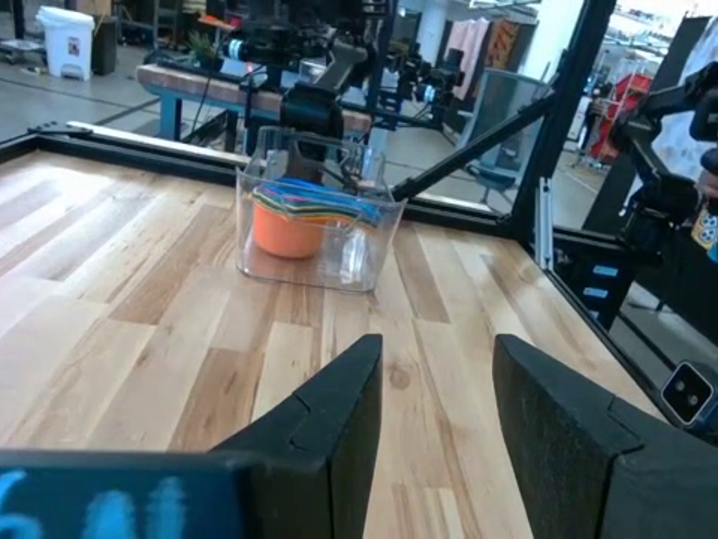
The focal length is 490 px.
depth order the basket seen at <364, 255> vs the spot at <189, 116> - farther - the spot at <189, 116>
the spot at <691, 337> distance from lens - 288cm
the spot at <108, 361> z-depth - 36cm
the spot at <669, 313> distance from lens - 317cm
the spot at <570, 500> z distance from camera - 7cm
